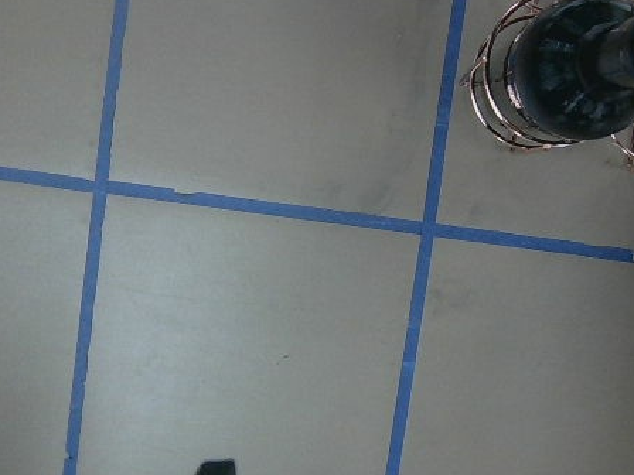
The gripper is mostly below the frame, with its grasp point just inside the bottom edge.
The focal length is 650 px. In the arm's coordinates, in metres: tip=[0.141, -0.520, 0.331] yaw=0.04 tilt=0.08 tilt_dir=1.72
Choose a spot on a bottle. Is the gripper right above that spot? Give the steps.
Bottle: pixel (589, 62)
Going straight down, the gripper lands at: (406, 300)
Gap right in the image ≈ 0.079 m
Gap up in the image ≈ 0.129 m
Image right, in the arm's axes = (cos(yaw), sin(yaw)) = (cos(0.04), sin(0.04)) = (0.999, 0.040)
Image up, in the arm's axes = (-sin(yaw), cos(yaw)) = (-0.040, 0.999)
Move = gap right * image right + gap up * image up = 0.079 * (0.999, 0.040) + 0.129 * (-0.040, 0.999) = (0.074, 0.132) m
New position = tip + move = (0.141, -0.520) + (0.074, 0.132) = (0.215, -0.388) m
Distance to move = sqrt(0.074^2 + 0.132^2) = 0.151 m
Lined up (within 0.02 m)? 0.151 >= 0.02, so no
